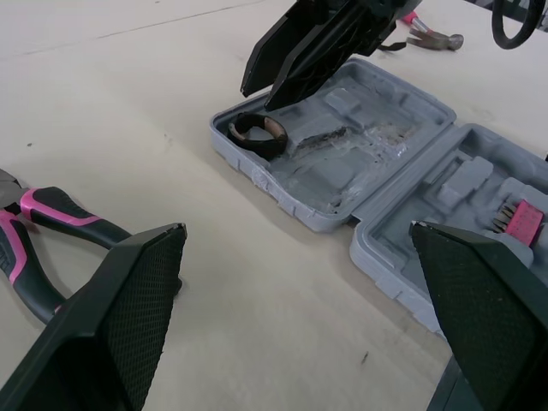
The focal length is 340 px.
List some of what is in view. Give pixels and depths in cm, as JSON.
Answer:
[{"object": "tool case", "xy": [359, 150], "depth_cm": 26.7}, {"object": "tape roll", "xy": [259, 144], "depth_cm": 23.7}]

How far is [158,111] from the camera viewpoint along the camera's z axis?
0.927ft

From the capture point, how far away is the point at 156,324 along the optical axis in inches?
3.15

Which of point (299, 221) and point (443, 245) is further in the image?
point (299, 221)

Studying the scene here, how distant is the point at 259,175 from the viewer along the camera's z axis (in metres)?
0.219

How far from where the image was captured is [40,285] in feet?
0.540

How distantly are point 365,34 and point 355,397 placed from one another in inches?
7.59

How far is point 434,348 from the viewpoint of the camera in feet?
0.571

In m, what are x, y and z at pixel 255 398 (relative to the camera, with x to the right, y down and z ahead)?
(-0.007, 0.087, 0.153)

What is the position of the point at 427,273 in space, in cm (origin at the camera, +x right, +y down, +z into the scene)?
(4.3, 1.9, 9.2)

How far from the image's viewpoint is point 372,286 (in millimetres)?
194

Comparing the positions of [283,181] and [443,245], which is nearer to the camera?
[443,245]

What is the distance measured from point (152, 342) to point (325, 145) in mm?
214

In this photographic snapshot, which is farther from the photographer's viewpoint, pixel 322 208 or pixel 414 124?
pixel 414 124

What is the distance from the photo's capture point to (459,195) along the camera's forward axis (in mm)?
232

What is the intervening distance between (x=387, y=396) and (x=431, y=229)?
4.26 inches

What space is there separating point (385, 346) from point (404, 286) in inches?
1.28

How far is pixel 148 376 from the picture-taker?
0.075 meters
